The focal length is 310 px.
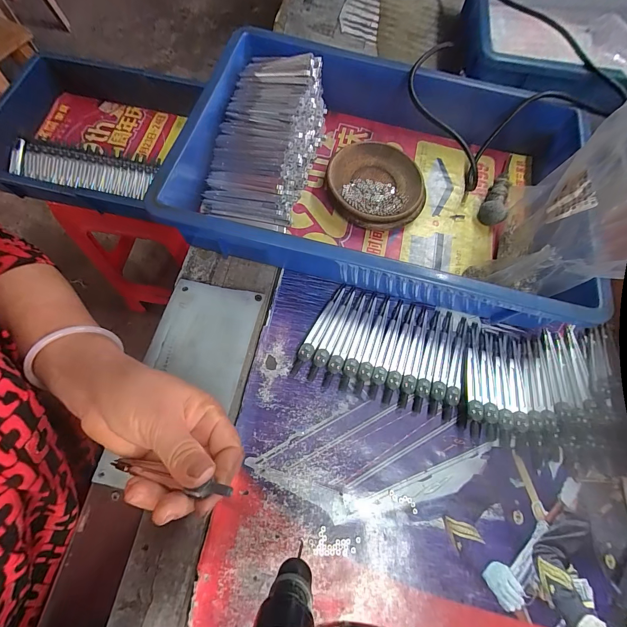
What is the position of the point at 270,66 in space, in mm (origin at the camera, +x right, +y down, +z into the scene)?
(-51, -289, 362)

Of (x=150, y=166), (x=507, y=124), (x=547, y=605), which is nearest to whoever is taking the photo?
(x=547, y=605)

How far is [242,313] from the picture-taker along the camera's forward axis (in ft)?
1.08

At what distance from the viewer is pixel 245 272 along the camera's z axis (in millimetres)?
354

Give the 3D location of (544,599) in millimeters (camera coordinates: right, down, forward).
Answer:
(193, 239, 271)

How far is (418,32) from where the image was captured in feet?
1.63

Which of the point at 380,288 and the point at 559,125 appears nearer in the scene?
the point at 380,288

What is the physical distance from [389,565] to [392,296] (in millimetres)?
248

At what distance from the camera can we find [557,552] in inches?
11.10

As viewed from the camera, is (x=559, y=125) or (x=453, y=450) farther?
(x=559, y=125)

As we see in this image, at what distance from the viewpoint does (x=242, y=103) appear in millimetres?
356

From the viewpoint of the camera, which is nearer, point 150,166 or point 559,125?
point 559,125

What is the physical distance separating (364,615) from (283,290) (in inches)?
11.51

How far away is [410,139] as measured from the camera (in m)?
0.43

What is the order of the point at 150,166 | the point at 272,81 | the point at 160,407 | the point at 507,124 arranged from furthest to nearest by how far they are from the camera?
the point at 150,166 → the point at 507,124 → the point at 272,81 → the point at 160,407

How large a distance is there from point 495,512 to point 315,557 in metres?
0.17

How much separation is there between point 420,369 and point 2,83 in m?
1.54

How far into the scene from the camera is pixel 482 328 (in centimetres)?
35.0

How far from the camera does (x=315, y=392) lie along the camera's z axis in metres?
0.32

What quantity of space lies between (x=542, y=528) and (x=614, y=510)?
0.07 m

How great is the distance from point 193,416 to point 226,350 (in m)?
0.09

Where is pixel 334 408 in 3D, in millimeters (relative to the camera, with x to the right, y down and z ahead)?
(20, 93, 312)

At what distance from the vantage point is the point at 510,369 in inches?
12.90
